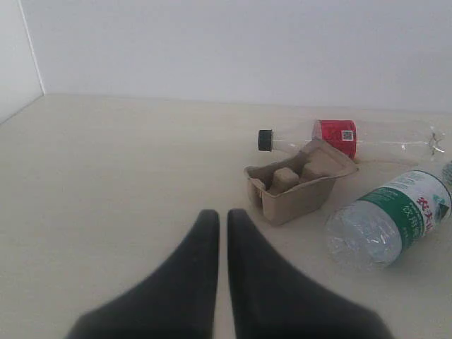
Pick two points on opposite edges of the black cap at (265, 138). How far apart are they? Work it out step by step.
Actual size ≈ 3.1 cm
Edge pixels: (265, 130), (265, 150)
Apparent size = 150 - 130 = 20 px
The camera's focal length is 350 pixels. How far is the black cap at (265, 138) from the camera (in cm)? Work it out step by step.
Distance = focal length · actual size / apparent size = 350 · 3.1 / 20 = 54.2 cm
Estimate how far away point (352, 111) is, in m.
0.671
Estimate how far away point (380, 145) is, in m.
0.544
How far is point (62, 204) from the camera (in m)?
0.429
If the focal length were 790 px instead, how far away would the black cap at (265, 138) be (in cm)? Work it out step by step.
Distance = focal length · actual size / apparent size = 790 · 3.1 / 20 = 122.5 cm
